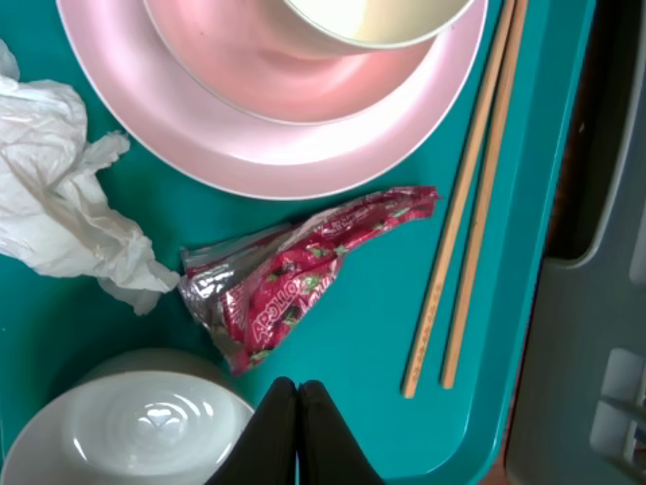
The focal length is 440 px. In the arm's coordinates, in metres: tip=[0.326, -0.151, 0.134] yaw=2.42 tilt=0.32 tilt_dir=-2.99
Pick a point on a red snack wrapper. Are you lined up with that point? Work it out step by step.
Red snack wrapper: pixel (260, 276)
Going straight down, the gripper lands at: (250, 280)
Gap right in the image ~ 0.006 m
Gap up in the image ~ 0.000 m
Image right, in the arm's axes = (cos(yaw), sin(yaw)) = (cos(2.42), sin(2.42)) = (-0.751, 0.661)
Image up, in the arm's axes = (-sin(yaw), cos(yaw)) = (-0.661, -0.751)
Move = gap right * image right + gap up * image up = 0.006 * (-0.751, 0.661) + 0.000 * (-0.661, -0.751) = (-0.005, 0.004) m
New position = tip + move = (0.326, -0.151) + (-0.005, 0.004) = (0.321, -0.147) m
Length of the move = sqrt((-0.005)**2 + 0.004**2) = 0.006 m
Lined up (within 0.02 m)? 0.006 < 0.02, so yes
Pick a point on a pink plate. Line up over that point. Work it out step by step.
Pink plate: pixel (290, 89)
Going straight down, the gripper lands at: (250, 280)
Gap right in the image ~ 0.023 m
Gap up in the image ~ 0.080 m
Image right, in the arm's axes = (cos(yaw), sin(yaw)) = (cos(2.42), sin(2.42)) = (-0.751, 0.661)
Image up, in the arm's axes = (-sin(yaw), cos(yaw)) = (-0.661, -0.751)
Move = gap right * image right + gap up * image up = 0.023 * (-0.751, 0.661) + 0.080 * (-0.661, -0.751) = (-0.070, -0.045) m
New position = tip + move = (0.326, -0.151) + (-0.070, -0.045) = (0.256, -0.196) m
Length of the move = sqrt((-0.070)**2 + (-0.045)**2) = 0.083 m
Lined up before the move (within 0.02 m)? 0.083 >= 0.02, so no
